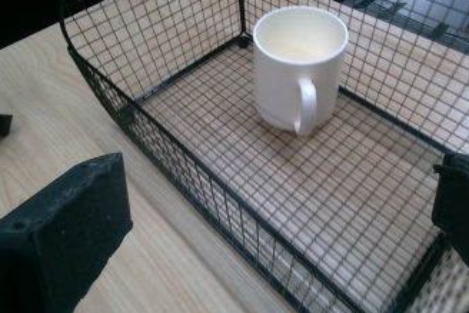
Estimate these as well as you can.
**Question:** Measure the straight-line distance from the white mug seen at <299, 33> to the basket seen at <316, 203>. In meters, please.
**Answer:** 0.164m

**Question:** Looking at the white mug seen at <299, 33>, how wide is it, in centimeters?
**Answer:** 7.2cm

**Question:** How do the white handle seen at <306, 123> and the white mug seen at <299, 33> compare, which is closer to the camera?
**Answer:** the white handle

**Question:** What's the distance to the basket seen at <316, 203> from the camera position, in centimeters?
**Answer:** 27.2cm

